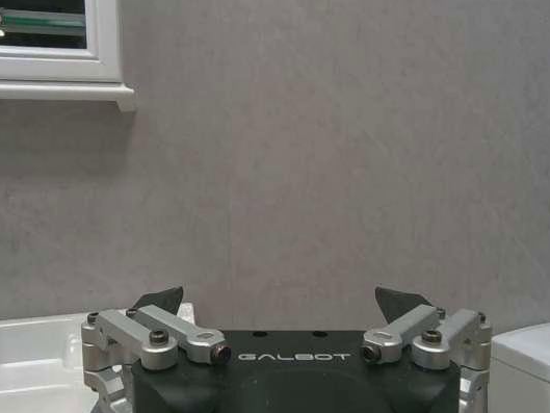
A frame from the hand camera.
Seen from the camera, the surface at (x=62, y=104) lies at a depth of seventy-one centimetres.
The vector from the surface at (x=68, y=306) to the surface at (x=62, y=104) has a length of thirty-six centimetres.
The camera sees the surface at (x=275, y=94) at a depth of eighty-two centimetres.
The distance between the camera and the surface at (x=358, y=248) comes out to eighty-eight centimetres.
